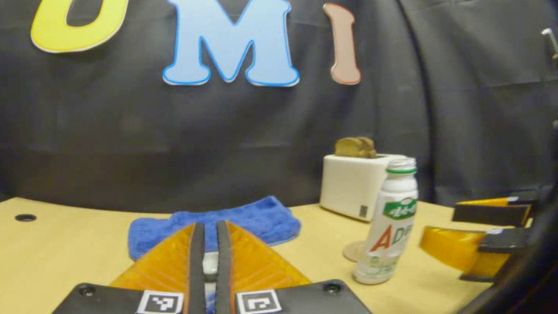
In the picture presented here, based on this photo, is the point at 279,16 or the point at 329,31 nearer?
the point at 279,16

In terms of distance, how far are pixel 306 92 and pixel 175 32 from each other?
0.410 m

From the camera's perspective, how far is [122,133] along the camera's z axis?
524 millimetres

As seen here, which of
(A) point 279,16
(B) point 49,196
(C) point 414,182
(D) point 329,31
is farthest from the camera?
(D) point 329,31

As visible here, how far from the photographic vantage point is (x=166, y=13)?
0.511m

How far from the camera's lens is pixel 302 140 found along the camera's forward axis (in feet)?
2.334

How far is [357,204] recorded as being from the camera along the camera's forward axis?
0.586 meters

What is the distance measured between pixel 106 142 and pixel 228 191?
13.74 inches

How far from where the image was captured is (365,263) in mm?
311

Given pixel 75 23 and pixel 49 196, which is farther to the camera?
pixel 49 196

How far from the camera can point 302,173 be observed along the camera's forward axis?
0.729 m

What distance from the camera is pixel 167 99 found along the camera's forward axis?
21.79 inches

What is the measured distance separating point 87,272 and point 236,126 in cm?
51.2

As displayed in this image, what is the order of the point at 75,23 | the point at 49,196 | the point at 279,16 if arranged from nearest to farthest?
the point at 75,23 → the point at 49,196 → the point at 279,16

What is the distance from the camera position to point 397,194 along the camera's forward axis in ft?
0.944

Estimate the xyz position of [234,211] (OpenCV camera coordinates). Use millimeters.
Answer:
(-103, 152, 594)

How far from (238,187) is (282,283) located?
59.1cm

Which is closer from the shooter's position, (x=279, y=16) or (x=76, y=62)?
(x=76, y=62)

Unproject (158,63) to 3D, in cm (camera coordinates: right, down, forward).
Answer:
(-29.5, -26.4, 52.9)

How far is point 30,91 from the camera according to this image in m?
0.383

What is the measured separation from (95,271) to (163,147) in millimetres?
385

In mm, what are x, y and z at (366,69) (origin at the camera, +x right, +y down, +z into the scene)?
(333, -330, 801)

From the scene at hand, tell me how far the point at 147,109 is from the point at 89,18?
35.2 centimetres
